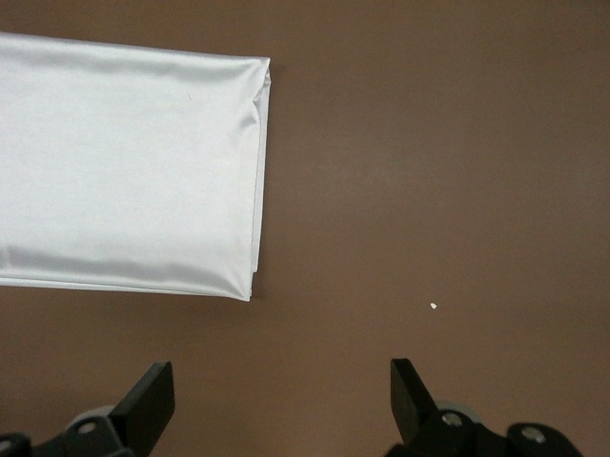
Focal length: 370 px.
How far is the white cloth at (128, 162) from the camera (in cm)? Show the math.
Physical size ~ 34.7 cm
Edges: (120, 290), (136, 47)
Size in the image = sqrt((136 - 120)**2 + (290 - 47)**2) = 244 px
Distance from the camera = focal length * physical size / size in the image = 370 * 34.7 / 244 = 52.6 cm
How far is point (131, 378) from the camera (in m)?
0.553
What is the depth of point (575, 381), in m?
0.595
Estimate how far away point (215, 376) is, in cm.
56.1
